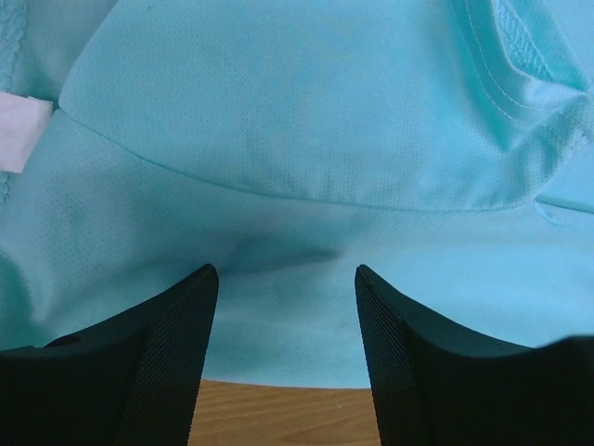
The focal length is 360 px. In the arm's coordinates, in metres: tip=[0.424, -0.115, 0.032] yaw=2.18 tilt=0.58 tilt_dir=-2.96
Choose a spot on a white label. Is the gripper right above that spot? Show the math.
White label: pixel (19, 130)
Where the gripper would land: (276, 259)
Gap right in the image ~ -0.085 m
Gap up in the image ~ 0.060 m
Image right, in the arm's axes = (cos(yaw), sin(yaw)) = (cos(2.18), sin(2.18)) = (-0.572, 0.820)
Image up, in the arm's axes = (-sin(yaw), cos(yaw)) = (-0.820, -0.572)
Move = gap right * image right + gap up * image up = -0.085 * (-0.572, 0.820) + 0.060 * (-0.820, -0.572) = (-0.001, -0.104) m
Target = tip + move = (0.424, -0.115) + (-0.001, -0.104) = (0.423, -0.219) m
Distance to move = sqrt((-0.001)**2 + (-0.104)**2) = 0.104 m
Lined up (within 0.02 m)? 0.104 >= 0.02, so no
